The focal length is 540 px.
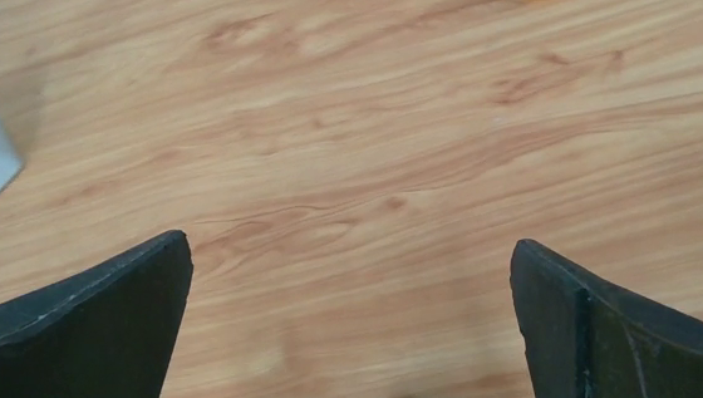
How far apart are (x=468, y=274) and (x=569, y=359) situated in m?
0.20

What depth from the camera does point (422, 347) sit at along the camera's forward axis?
0.29m

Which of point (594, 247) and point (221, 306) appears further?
point (221, 306)

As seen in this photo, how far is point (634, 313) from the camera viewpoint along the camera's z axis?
8.8 centimetres

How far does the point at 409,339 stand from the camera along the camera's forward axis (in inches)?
11.49

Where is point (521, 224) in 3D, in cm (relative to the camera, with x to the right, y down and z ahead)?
(9.7, 1.4, 30.3)

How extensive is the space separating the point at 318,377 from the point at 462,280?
0.10m

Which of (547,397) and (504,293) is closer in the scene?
(547,397)

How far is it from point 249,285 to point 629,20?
29.7cm

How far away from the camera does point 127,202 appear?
379 mm

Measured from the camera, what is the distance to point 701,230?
0.28 metres

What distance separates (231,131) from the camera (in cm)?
38.4

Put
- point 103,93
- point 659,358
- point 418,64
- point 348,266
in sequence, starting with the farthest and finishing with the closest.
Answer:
point 103,93
point 418,64
point 348,266
point 659,358

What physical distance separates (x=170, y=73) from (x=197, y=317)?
0.657 ft

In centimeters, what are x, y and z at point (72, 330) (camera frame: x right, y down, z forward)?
(-4.7, 2.2, 9.3)

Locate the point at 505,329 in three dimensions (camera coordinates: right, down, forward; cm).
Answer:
(8.1, 6.8, 28.1)

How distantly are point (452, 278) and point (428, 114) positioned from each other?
0.11 metres

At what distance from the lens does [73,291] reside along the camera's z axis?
105 millimetres

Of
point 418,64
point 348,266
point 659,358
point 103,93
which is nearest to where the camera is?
point 659,358

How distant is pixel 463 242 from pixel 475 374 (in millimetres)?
72

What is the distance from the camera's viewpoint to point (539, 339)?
122 millimetres

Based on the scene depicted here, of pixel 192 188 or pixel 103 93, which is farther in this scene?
pixel 103 93

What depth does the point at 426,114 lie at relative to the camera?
349 millimetres
